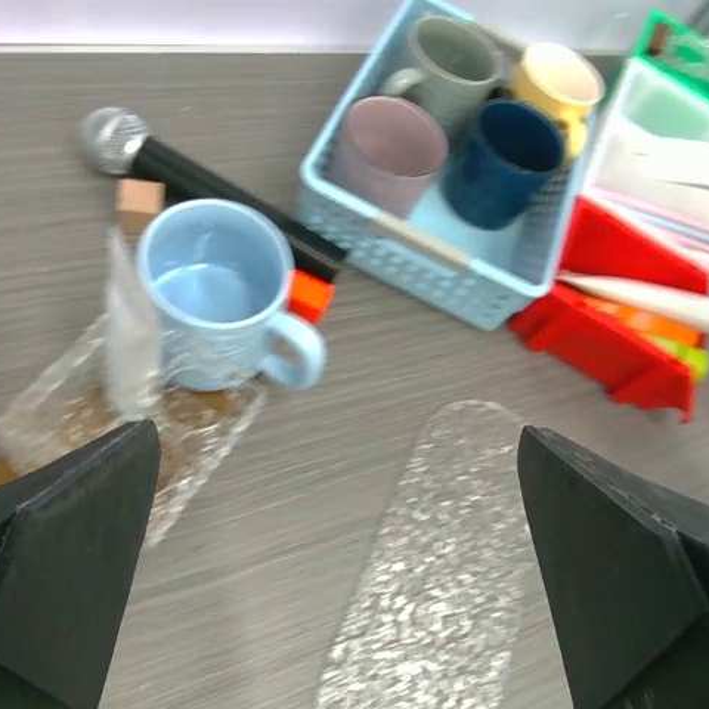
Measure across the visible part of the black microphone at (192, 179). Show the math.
Physical span ≈ 22.8 cm
Edges: (81, 124), (345, 256)
Span in pixels = √((345 − 81)² + (256 − 124)²) = 295 px
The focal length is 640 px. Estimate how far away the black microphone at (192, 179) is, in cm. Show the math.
Distance from the camera = focal length × physical span / span in pixels = 640 × 22.8 / 295 = 49.5 cm
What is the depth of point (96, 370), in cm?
34.9
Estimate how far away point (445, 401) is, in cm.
51.8
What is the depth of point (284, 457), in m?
0.459
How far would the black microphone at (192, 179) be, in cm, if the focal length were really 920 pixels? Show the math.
Distance from the camera = focal length × physical span / span in pixels = 920 × 22.8 / 295 = 71.1 cm
